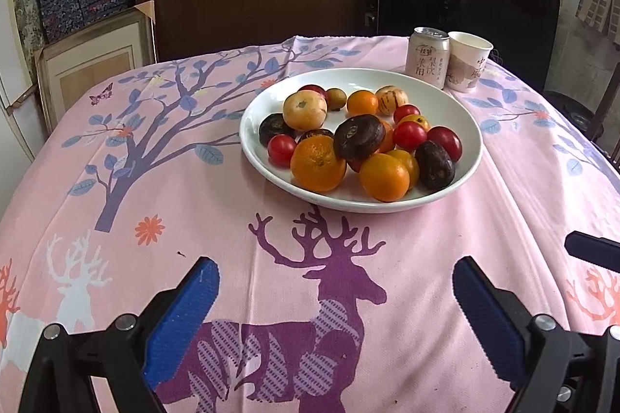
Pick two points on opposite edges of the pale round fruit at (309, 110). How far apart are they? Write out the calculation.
True size ≈ 4.3 cm
Edges: (282, 110), (327, 110)
Apparent size = 327 - 282 = 45 px
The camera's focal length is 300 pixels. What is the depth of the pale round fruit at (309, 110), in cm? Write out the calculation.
Distance from the camera = focal length · true size / apparent size = 300 · 4.3 / 45 = 28.7 cm
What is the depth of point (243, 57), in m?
0.485
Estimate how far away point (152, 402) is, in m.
0.041
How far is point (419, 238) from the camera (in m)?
0.237
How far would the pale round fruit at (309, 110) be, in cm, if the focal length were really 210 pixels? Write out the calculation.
Distance from the camera = focal length · true size / apparent size = 210 · 4.3 / 45 = 20.1 cm
